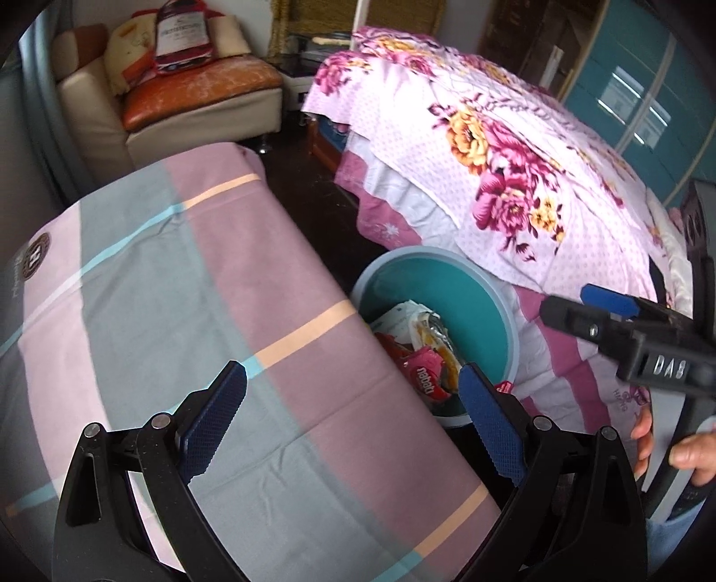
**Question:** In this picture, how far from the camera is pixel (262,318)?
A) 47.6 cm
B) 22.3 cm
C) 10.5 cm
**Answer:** B

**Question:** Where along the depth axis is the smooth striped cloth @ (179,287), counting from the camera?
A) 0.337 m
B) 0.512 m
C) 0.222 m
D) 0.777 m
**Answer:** C

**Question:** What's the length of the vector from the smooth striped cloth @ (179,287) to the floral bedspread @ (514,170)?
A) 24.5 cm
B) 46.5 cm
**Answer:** B

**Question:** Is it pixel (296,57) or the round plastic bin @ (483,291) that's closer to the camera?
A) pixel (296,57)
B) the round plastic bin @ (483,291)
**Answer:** B

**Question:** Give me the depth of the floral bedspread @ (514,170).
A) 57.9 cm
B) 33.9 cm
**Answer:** B

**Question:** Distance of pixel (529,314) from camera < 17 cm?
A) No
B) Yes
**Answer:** A

